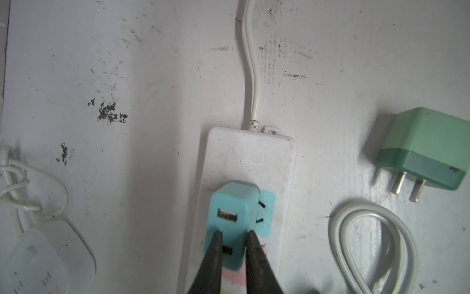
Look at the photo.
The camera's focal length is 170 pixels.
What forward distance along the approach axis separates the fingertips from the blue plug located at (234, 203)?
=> 0.9 cm
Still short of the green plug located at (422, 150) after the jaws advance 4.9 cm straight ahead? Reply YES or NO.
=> NO
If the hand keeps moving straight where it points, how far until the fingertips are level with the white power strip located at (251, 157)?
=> 5.8 cm
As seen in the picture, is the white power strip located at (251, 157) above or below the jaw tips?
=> above
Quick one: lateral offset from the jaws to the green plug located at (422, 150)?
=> right: 13.4 cm
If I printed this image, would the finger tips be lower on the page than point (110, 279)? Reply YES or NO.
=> NO
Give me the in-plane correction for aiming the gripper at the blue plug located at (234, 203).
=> right: 0.1 cm, up: 1.6 cm
